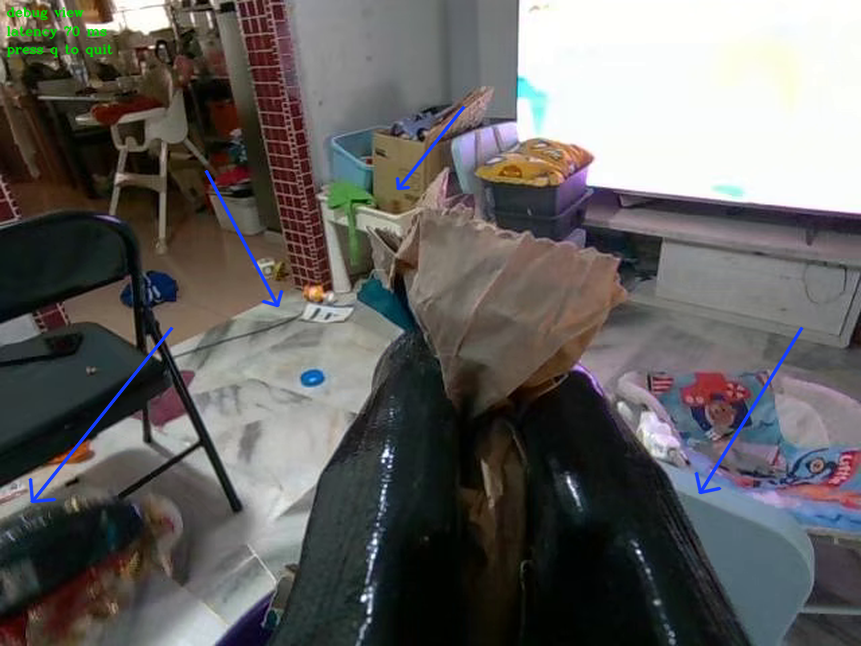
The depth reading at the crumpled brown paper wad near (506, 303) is 2.7 inches.
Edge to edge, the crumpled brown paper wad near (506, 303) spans 0.9 inches.
